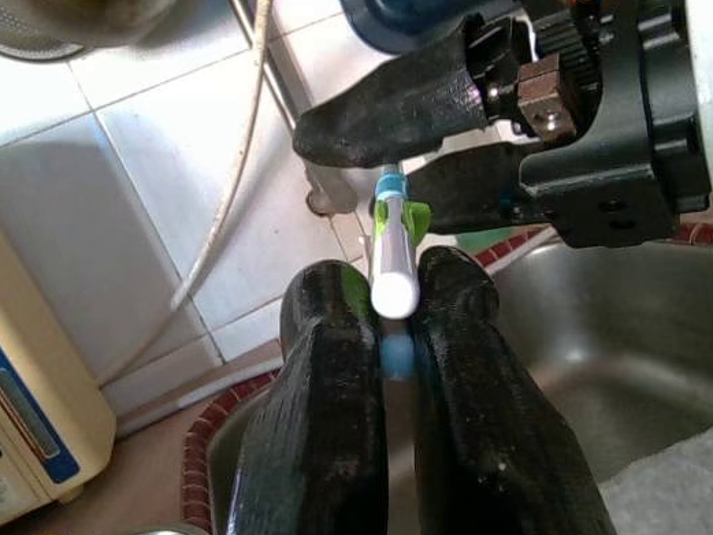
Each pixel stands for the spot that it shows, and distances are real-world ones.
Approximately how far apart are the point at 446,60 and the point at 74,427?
36.9 centimetres

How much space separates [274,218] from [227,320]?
11.5 centimetres

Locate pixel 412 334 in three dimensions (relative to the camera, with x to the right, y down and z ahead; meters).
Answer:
(0.009, 0.011, 0.087)

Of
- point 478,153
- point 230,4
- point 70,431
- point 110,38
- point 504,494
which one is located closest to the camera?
point 504,494

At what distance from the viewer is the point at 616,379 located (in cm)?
53.2

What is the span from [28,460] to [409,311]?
1.256 feet

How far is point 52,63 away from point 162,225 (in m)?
0.174

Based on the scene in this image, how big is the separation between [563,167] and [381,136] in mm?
48

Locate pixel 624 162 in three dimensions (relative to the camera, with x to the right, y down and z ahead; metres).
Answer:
(0.056, -0.022, 0.115)

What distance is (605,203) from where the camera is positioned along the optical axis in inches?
4.98

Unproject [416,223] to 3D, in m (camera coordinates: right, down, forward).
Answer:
(0.012, -0.009, 0.113)

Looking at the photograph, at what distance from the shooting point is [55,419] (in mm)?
373

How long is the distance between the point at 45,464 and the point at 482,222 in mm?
353

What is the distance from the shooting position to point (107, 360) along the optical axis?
53.2 cm

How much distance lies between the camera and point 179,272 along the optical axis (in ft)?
1.792

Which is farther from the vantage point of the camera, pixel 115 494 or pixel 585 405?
pixel 585 405

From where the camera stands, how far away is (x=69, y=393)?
0.398 m

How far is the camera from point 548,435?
2.43 inches

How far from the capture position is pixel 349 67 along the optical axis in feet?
1.914

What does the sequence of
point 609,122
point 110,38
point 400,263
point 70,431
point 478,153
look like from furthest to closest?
point 110,38
point 70,431
point 478,153
point 609,122
point 400,263

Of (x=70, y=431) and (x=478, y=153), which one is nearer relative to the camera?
(x=478, y=153)

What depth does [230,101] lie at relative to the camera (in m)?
0.549
